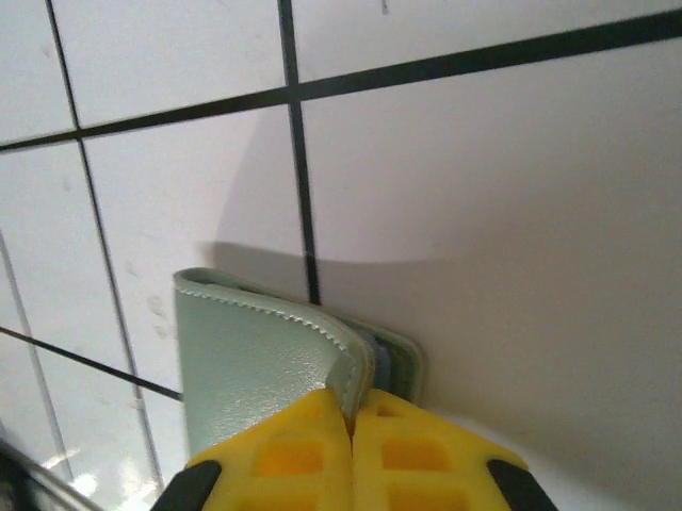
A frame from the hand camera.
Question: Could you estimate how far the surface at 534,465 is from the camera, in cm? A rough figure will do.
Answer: approximately 9 centimeters

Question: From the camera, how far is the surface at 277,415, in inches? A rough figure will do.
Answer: approximately 3 inches

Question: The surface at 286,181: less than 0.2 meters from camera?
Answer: yes

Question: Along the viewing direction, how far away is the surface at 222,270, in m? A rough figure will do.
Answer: approximately 0.13 meters

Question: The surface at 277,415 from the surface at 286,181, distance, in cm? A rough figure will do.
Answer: approximately 6 centimeters

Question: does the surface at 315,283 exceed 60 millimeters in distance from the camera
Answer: yes

